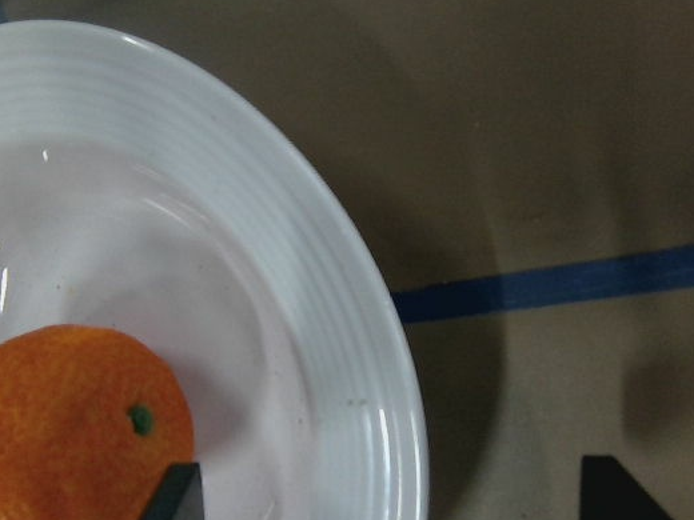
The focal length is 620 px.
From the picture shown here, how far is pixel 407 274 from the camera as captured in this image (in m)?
0.169

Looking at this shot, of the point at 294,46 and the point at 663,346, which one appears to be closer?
the point at 663,346

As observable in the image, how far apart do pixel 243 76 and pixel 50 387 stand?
98 millimetres

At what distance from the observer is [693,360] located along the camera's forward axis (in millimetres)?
147

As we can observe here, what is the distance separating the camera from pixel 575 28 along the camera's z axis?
143 millimetres

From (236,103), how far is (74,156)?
0.208 feet

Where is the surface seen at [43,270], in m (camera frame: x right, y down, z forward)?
(-0.101, 0.003, 0.207)

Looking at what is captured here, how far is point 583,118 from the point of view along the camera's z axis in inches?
5.75

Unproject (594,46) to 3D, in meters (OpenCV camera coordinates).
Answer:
(0.057, -0.049, 0.142)

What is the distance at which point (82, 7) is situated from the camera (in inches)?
7.61

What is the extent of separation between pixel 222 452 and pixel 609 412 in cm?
11.6

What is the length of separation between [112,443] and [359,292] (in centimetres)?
7.5

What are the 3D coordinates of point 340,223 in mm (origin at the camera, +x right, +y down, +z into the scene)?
(-1, -8, 138)

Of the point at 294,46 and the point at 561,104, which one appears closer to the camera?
the point at 561,104

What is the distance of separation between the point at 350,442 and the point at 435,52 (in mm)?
100

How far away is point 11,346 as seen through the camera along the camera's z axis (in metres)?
0.167

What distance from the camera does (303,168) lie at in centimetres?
13.9

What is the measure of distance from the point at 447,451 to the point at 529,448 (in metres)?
0.022

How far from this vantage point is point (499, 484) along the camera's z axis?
0.559 feet

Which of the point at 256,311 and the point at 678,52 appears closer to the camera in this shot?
the point at 678,52

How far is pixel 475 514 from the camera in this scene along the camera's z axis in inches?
6.88
